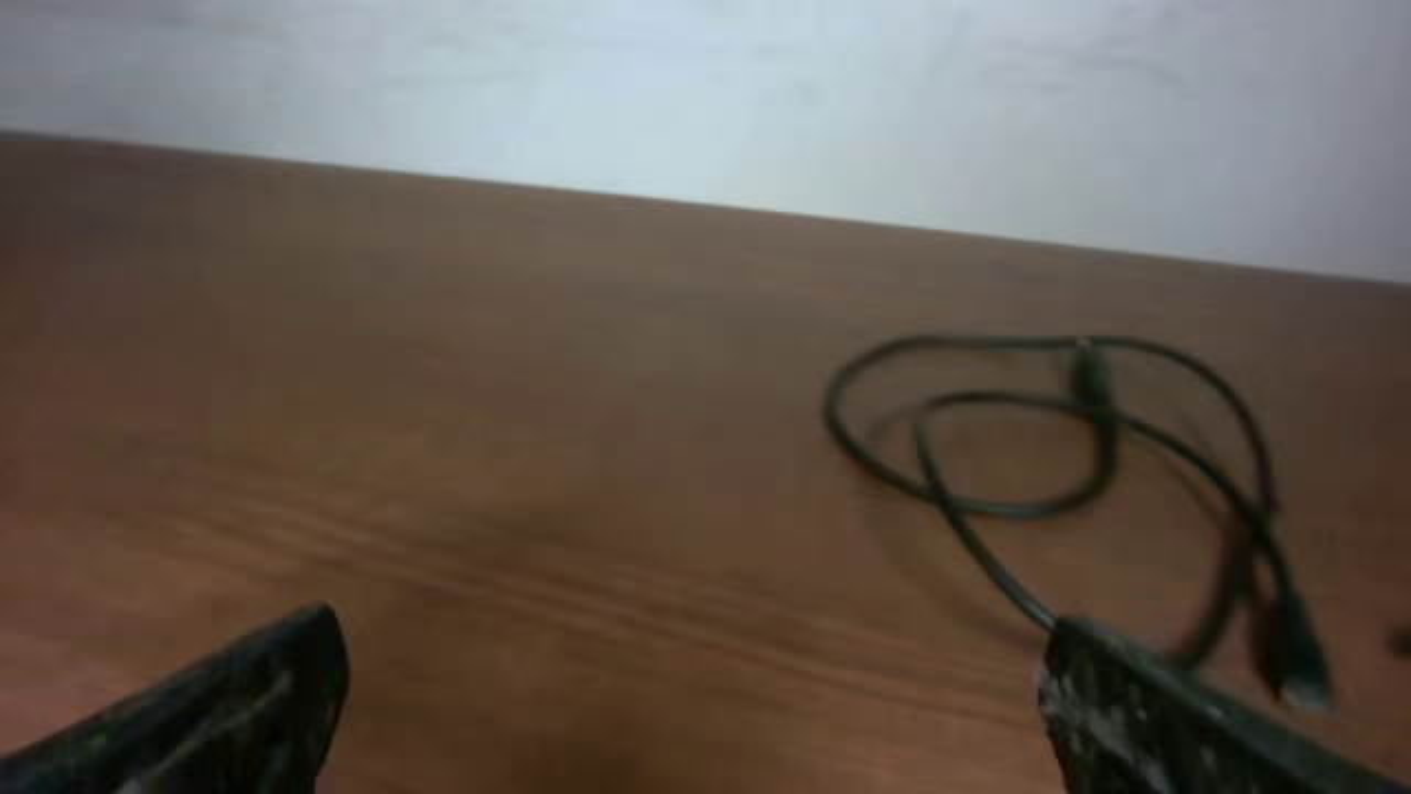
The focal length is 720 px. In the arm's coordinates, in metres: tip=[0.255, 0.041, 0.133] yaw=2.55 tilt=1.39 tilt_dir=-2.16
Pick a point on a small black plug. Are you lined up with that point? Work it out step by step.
Small black plug: pixel (1295, 664)
Spot straight below the gripper: below the image
Offset right in the image ≈ 0.212 m
Offset up in the image ≈ 0.095 m
Image right, in the arm's axes = (cos(yaw), sin(yaw)) = (cos(2.55), sin(2.55)) = (-0.830, 0.558)
Image up, in the arm's axes = (-sin(yaw), cos(yaw)) = (-0.558, -0.830)
Move = offset right · image right + offset up · image up = 0.212 · (-0.830, 0.558) + 0.095 · (-0.558, -0.830) = (-0.229, 0.039) m
New position = tip + move = (0.255, 0.041) + (-0.229, 0.039) = (0.026, 0.080) m
Distance to move = √((-0.229)² + 0.039²) = 0.232 m
Lined up (within 0.02 m)? 0.232 ≥ 0.02, so no
